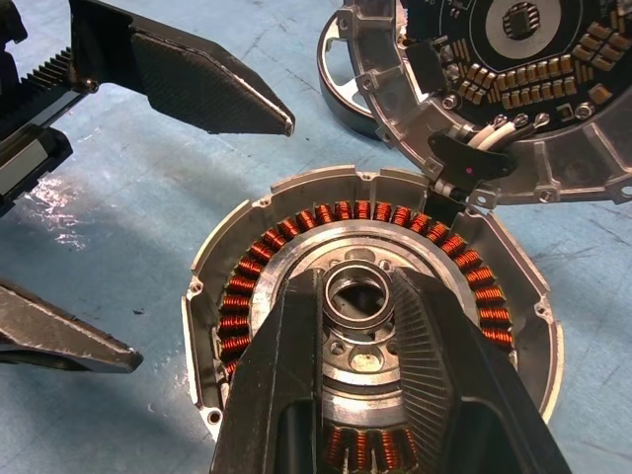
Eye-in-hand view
Operator: Between the spot at pixel <396, 138> and the spot at pixel <45, 396>, how far is it (mm)?
Robot: It's about 135 mm.
Operator: Is the gap between the camera and the spot at pixel <118, 384> smaller than 68 mm? (yes/no)
Robot: no
Operator: Using depth, how far is the spot at pixel <567, 367> from the spot at pixel <517, 310> (mm)?
Robot: Close to 36 mm.
